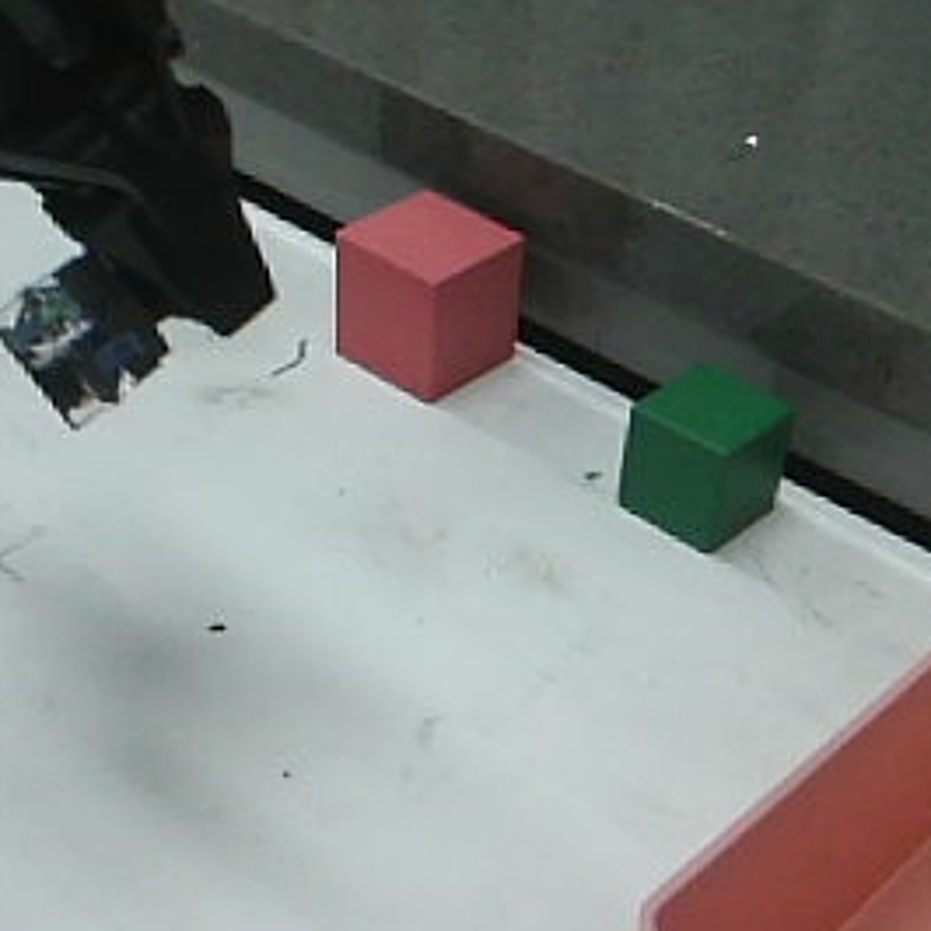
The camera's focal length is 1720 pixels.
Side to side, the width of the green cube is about 67 millimeters.
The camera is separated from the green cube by 672 millimeters.
